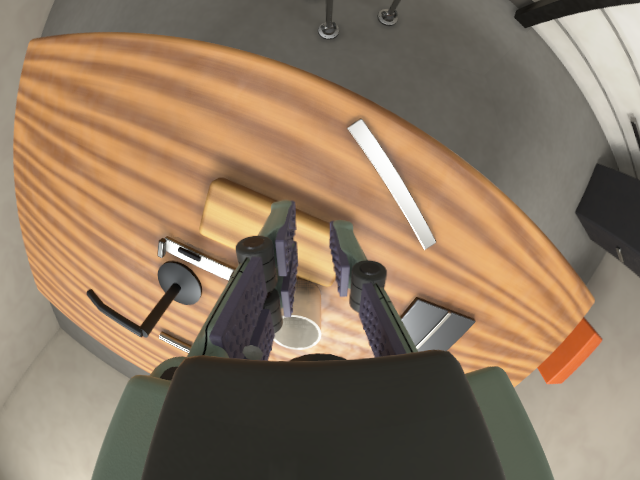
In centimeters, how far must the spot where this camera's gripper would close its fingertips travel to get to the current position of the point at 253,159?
23.2

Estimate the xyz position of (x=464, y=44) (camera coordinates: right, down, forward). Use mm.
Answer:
(739, -999, 801)

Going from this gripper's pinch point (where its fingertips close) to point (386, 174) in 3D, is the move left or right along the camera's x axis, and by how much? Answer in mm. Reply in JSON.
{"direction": "right", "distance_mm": 93}

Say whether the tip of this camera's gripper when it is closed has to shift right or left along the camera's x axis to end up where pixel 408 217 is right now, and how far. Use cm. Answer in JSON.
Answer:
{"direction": "right", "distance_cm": 13.2}

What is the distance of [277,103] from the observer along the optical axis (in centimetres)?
28.0

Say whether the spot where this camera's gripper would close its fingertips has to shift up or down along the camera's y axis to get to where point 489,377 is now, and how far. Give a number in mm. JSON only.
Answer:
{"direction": "down", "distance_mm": 23}

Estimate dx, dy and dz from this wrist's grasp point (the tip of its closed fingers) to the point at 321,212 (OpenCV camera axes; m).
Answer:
(0.006, -0.044, 0.214)

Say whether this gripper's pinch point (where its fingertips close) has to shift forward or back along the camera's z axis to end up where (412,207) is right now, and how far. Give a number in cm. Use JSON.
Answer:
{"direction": "forward", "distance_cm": 19.7}

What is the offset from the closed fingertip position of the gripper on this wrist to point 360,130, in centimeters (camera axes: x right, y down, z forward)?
(5.5, -14.5, 15.4)

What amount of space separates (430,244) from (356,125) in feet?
0.69

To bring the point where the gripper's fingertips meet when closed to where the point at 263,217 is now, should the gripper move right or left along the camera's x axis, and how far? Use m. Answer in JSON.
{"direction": "left", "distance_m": 0.071}

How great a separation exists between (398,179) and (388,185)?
0.02 meters

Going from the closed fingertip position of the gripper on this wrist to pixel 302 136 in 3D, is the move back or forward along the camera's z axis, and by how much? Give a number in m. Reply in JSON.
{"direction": "forward", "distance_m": 0.167}

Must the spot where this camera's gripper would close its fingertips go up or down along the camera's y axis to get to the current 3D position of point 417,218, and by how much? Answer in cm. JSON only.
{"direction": "up", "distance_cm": 3.7}

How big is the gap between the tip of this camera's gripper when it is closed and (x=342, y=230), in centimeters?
1.9

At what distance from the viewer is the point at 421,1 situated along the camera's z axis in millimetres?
716

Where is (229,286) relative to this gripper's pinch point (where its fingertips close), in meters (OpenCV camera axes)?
(-0.024, 0.009, -0.063)

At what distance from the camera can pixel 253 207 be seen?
308 millimetres

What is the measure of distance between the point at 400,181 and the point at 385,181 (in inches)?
0.84

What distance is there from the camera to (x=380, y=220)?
0.35 metres
